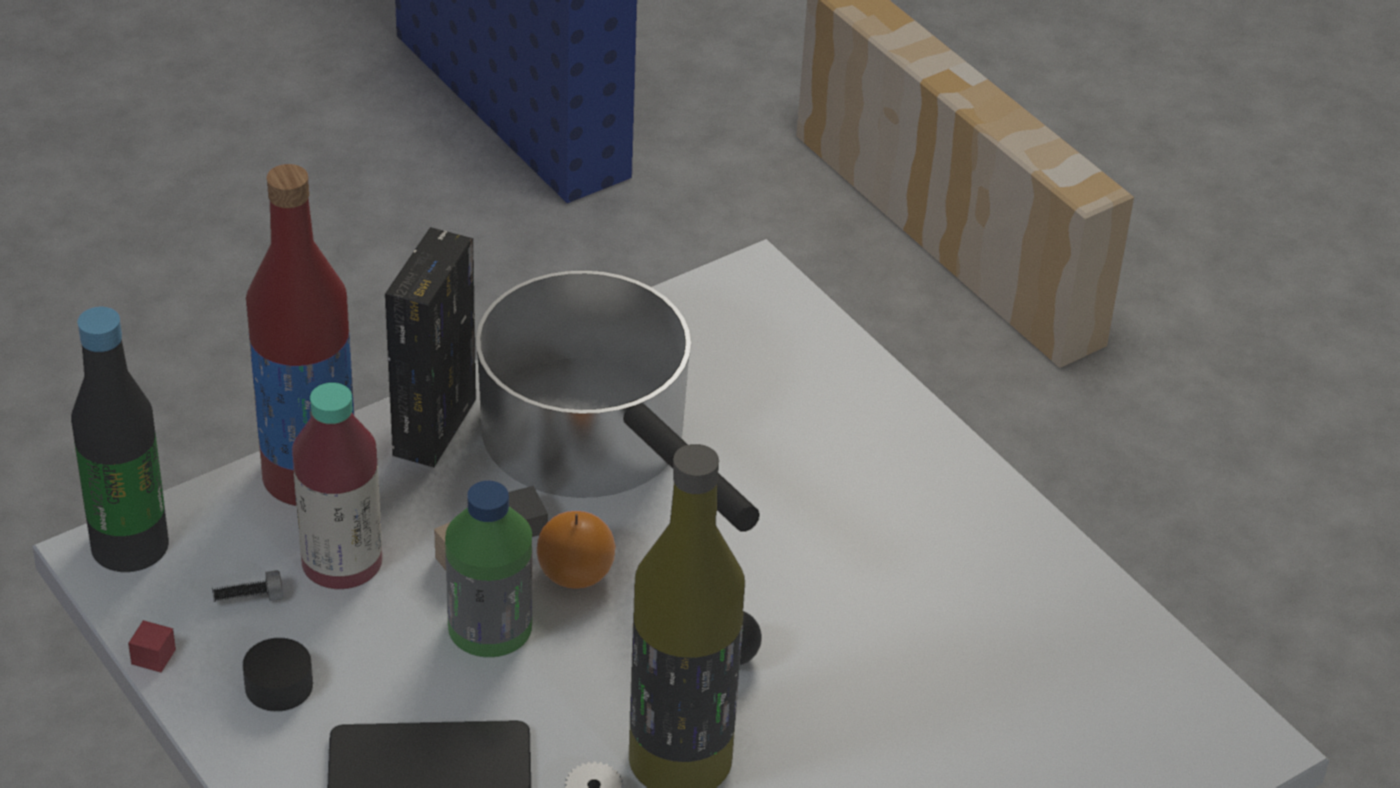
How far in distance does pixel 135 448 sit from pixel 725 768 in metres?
0.50

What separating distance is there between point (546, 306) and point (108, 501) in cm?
40.5

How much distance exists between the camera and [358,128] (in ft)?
12.40

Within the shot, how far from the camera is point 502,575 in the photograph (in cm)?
206.4

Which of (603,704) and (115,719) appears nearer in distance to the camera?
(603,704)

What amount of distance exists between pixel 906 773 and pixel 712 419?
0.40 m

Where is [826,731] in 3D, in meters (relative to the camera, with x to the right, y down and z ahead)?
(0.093, 0.248, 2.080)

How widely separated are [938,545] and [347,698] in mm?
481

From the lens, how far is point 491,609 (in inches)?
82.08

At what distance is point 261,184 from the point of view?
3.69 m

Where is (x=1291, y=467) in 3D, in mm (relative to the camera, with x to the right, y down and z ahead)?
(705, 88, 3368)

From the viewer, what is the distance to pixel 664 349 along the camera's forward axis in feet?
7.59

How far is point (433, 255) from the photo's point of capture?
219.3 centimetres

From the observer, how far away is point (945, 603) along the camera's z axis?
2180 mm

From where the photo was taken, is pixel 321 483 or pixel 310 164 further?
pixel 310 164

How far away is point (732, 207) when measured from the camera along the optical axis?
3.69m

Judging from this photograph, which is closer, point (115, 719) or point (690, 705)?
point (690, 705)
